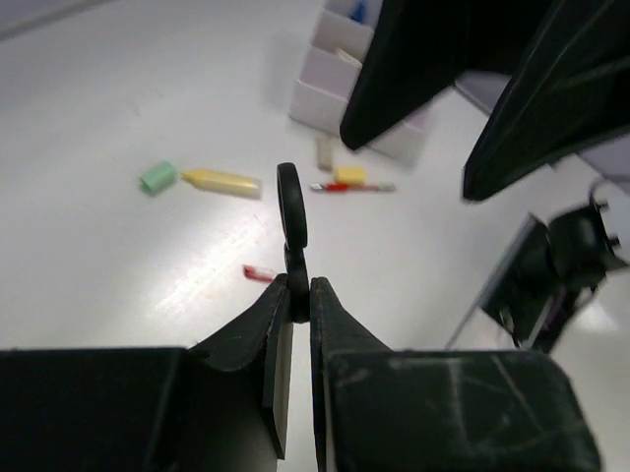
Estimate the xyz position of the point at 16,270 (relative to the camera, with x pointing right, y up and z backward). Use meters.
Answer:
(-0.311, -0.030, -0.393)

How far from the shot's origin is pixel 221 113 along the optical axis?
1.780 feet

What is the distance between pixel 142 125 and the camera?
1.648ft

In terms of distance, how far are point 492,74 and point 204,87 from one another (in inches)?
18.88

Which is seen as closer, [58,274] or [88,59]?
[58,274]

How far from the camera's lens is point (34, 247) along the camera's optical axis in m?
0.406

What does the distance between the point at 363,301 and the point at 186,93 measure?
0.378 metres

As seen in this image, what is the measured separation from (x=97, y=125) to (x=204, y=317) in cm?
28.7

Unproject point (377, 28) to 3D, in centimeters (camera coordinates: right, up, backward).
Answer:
(2.1, 7.6, -13.6)

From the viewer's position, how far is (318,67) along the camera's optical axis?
51.8cm

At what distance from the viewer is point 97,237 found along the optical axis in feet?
1.401

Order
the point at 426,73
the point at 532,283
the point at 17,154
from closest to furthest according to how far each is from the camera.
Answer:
the point at 426,73 < the point at 17,154 < the point at 532,283

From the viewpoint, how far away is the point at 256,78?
58.7 centimetres

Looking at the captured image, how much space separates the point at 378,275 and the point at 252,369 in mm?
441

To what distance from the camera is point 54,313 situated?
0.385m

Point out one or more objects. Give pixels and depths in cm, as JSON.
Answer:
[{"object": "white tray", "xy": [325, 83], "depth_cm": 52.6}, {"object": "red pencil", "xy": [351, 188], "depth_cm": 54.1}, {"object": "pale yellow marker", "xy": [221, 181], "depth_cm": 48.4}]

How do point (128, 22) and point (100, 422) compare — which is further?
point (128, 22)

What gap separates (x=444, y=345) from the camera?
0.475m
